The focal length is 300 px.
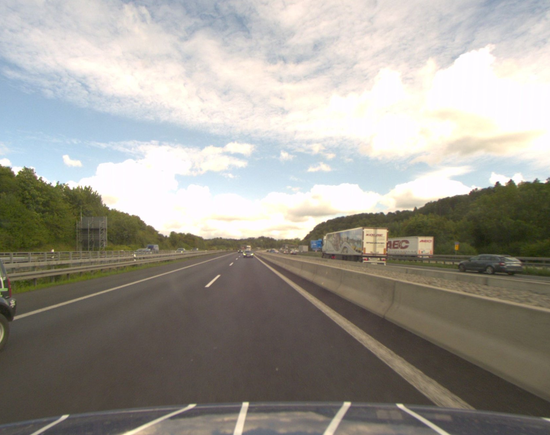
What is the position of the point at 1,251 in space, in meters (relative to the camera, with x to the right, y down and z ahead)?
(-33.56, 4.09, 33.34)

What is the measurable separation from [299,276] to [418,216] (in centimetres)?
6328

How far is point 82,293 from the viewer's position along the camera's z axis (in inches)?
443

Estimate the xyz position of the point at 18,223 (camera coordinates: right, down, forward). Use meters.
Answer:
(-34.26, 0.76, 36.97)

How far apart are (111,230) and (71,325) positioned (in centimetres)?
6791

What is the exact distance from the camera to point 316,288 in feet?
39.3

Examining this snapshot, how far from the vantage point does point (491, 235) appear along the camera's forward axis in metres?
75.9

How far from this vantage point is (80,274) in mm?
16880

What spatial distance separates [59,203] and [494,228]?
8642 cm

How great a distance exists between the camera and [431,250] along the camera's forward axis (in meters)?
48.4

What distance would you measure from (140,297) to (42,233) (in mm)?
44912

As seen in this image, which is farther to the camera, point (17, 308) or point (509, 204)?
point (509, 204)

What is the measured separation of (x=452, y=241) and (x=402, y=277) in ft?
192

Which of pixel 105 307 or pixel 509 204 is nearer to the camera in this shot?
pixel 105 307

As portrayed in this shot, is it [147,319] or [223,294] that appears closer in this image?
[147,319]

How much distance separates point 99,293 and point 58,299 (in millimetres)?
1595

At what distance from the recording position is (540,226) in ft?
228

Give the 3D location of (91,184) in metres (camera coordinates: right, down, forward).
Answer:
(-39.59, -6.82, 62.05)

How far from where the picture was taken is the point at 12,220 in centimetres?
3616

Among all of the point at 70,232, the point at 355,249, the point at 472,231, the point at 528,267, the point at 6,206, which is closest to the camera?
the point at 528,267

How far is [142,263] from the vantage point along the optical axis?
27.4 meters

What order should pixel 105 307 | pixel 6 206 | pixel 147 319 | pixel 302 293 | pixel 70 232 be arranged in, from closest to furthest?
1. pixel 147 319
2. pixel 105 307
3. pixel 302 293
4. pixel 6 206
5. pixel 70 232

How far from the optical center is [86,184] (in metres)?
63.0
